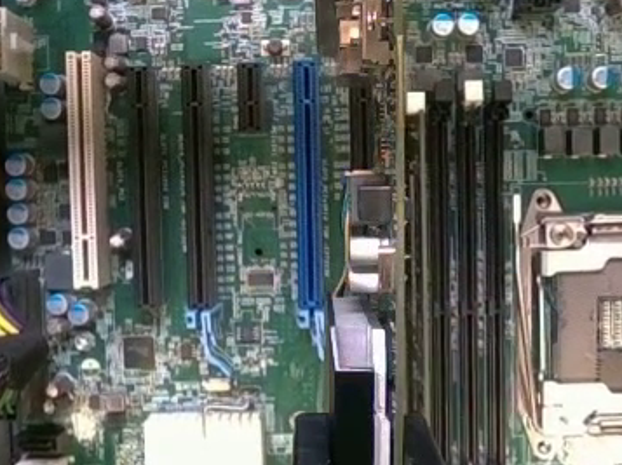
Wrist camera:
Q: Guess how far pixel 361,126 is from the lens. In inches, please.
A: Pixel 361,126 is at a depth of 9.8 inches.
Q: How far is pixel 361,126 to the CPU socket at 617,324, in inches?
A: The CPU socket at 617,324 lies at a distance from pixel 361,126 of about 4.8 inches.
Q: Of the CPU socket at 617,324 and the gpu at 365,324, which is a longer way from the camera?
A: Given the CPU socket at 617,324 and the gpu at 365,324, the farther one from the lens is the CPU socket.
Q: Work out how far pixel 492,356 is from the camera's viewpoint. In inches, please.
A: Pixel 492,356 lies at roughly 10.1 inches from the camera.
